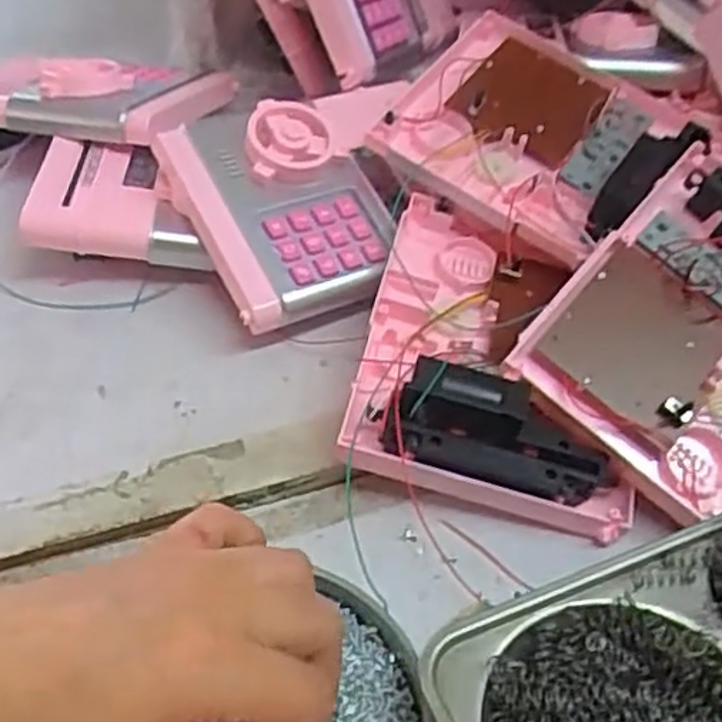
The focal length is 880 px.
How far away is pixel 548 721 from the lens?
0.293 m

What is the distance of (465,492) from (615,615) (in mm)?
84

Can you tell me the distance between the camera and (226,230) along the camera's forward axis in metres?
0.456

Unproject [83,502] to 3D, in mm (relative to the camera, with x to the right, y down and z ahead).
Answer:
(-124, 63, 388)

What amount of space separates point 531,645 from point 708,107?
0.346 m

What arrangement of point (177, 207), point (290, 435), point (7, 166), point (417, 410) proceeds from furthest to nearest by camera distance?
point (7, 166) > point (177, 207) > point (290, 435) > point (417, 410)

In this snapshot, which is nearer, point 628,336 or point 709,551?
point 709,551

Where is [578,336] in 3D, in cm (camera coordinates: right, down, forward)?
(9.9, -1.1, 39.9)

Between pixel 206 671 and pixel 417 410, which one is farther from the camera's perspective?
pixel 417 410

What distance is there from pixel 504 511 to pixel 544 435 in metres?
0.038

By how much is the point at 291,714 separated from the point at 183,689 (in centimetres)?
3.6

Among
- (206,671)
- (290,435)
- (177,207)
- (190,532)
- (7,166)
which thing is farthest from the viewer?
(7,166)

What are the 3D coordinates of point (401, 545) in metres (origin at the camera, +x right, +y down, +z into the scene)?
(0.018, 0.081, 0.383)

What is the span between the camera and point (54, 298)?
19.28 inches

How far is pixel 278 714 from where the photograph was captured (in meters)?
0.258

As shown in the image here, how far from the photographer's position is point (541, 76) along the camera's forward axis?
50.7 centimetres

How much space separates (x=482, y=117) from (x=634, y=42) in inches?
4.96

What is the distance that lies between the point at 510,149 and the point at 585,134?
0.042 meters

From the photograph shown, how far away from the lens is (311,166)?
1.547ft

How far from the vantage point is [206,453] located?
0.408 m

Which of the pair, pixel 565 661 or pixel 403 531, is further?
pixel 403 531

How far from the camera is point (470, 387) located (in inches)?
14.71

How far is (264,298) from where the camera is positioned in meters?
0.442
